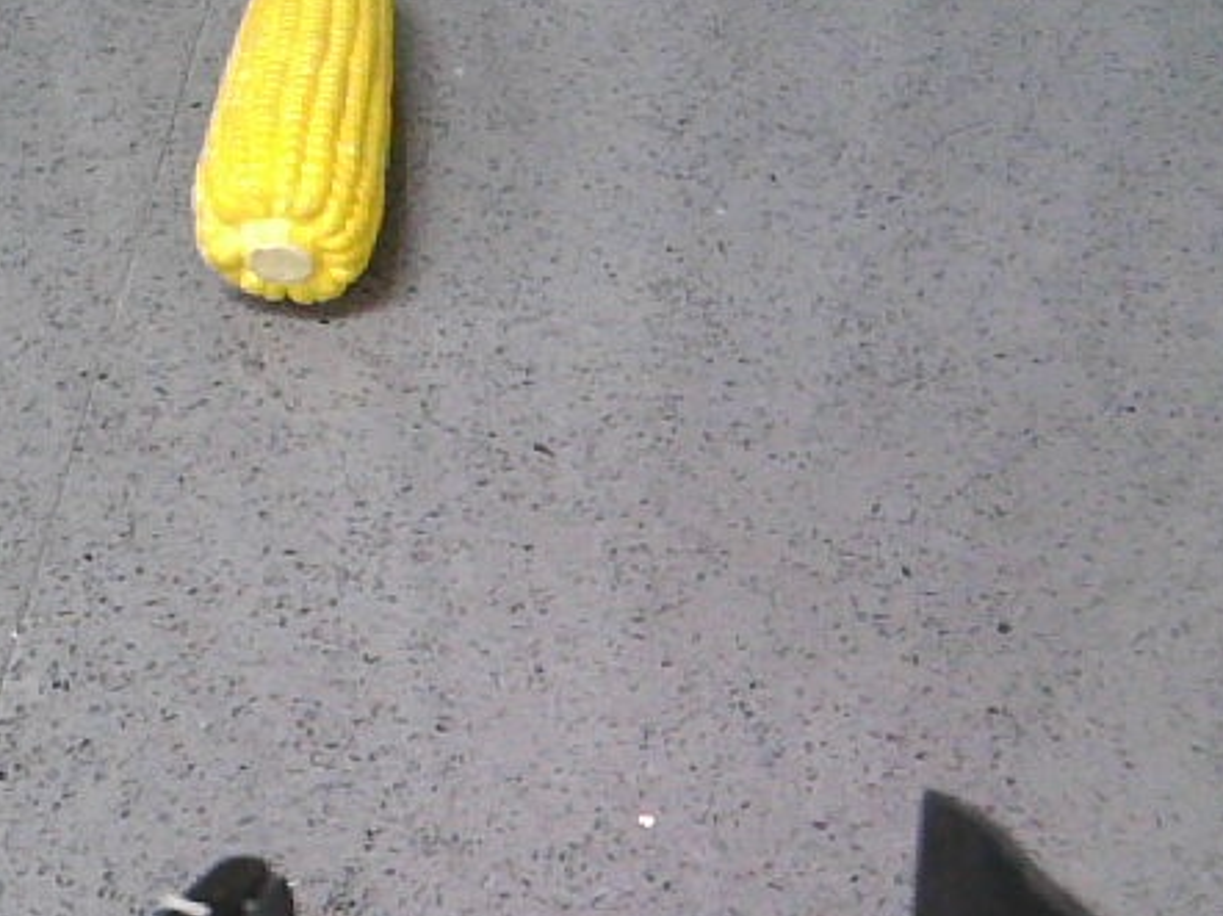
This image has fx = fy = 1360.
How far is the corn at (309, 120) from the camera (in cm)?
38.1
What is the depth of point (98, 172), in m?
0.43
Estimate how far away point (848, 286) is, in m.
0.41
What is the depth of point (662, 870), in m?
0.29
